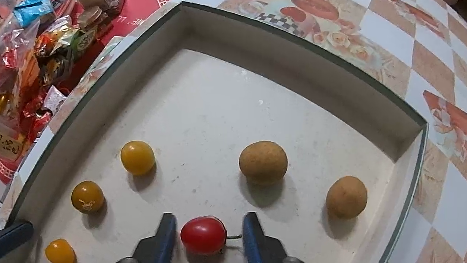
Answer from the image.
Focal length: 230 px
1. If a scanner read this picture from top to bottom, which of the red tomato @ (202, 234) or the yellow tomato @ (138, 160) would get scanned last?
The red tomato.
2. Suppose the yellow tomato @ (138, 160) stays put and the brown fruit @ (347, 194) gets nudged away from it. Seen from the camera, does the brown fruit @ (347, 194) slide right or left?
Right.
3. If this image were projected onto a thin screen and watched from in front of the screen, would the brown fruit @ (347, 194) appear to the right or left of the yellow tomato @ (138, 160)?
Right.
